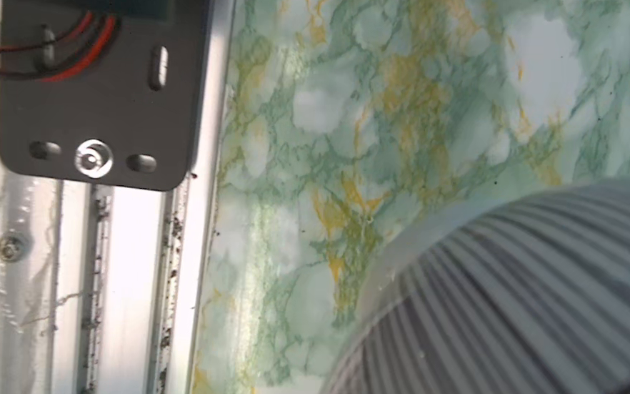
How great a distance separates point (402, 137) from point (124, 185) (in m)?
0.117

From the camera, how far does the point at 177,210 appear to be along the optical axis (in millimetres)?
203

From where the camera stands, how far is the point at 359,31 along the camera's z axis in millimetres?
193

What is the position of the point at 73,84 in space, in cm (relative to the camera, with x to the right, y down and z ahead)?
(-9.0, -4.0, 17.4)

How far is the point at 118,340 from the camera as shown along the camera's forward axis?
0.215 meters

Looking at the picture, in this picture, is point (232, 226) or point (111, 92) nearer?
point (111, 92)

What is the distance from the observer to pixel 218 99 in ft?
0.632

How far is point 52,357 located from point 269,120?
0.135 metres

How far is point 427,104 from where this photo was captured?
0.675ft

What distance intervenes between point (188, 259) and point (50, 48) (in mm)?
95

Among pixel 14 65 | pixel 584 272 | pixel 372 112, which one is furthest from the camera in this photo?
pixel 372 112

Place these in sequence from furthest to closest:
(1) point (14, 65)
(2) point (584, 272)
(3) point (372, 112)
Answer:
(3) point (372, 112)
(1) point (14, 65)
(2) point (584, 272)

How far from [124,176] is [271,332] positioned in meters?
0.094

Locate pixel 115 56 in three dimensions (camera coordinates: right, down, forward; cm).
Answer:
(-7.4, -5.0, 17.4)

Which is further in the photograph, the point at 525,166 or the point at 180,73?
the point at 525,166

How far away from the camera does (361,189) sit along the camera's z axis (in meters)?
0.212

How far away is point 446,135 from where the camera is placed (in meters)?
0.211

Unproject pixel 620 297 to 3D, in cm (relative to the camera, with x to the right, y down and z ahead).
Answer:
(3.1, 0.9, 5.1)

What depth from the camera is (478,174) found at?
0.218 meters

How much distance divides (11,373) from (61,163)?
0.094 m

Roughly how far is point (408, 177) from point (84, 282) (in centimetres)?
14.6

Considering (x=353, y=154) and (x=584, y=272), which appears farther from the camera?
(x=353, y=154)

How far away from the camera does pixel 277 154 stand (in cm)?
20.2
